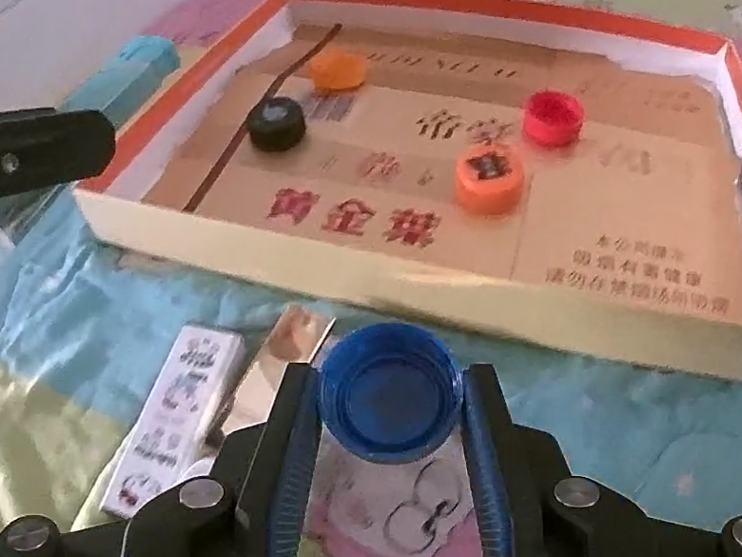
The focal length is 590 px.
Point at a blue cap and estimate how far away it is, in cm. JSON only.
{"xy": [392, 386], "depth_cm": 12.2}
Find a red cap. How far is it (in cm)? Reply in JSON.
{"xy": [550, 115], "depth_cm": 28.5}
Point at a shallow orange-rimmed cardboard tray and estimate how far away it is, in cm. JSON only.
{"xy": [651, 244], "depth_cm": 23.5}
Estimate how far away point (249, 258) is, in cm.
21.7
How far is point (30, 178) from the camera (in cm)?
12.2
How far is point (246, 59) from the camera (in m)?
0.35
